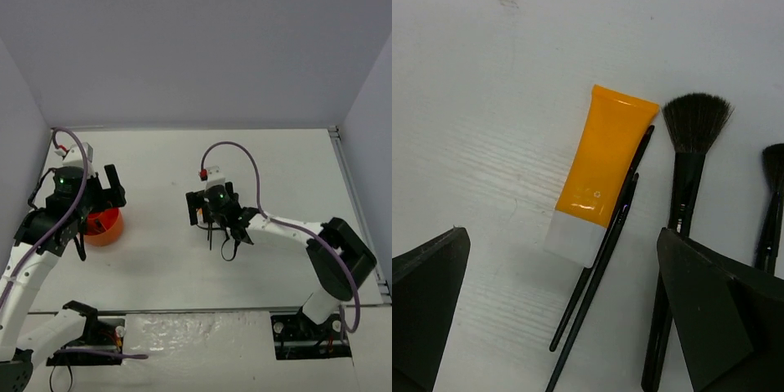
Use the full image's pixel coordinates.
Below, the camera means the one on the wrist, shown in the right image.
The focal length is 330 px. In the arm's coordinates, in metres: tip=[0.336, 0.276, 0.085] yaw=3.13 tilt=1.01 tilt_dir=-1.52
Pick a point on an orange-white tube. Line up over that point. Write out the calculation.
Orange-white tube: at (598, 178)
Where the gripper would land: (570, 237)
Offset right in the image ≈ 0.018 m
Offset up in the image ≈ 0.036 m
Image right, in the arm's axes = (cos(yaw), sin(yaw)) = (cos(3.13), sin(3.13)) = (-1.000, 0.012)
Image up, in the arm's axes = (-sin(yaw), cos(yaw)) = (-0.012, -1.000)
Move = offset right × image right + offset up × image up = 0.018 × (-1.000, 0.012) + 0.036 × (-0.012, -1.000) = (-0.018, -0.036) m
Goal = tip + move = (0.336, 0.276) + (-0.018, -0.036) = (0.318, 0.240) m
Distance to move = √((-0.018)² + (-0.036)²) = 0.040 m
Lined up before the move (within 0.02 m)? 0.040 ≥ 0.02, so no
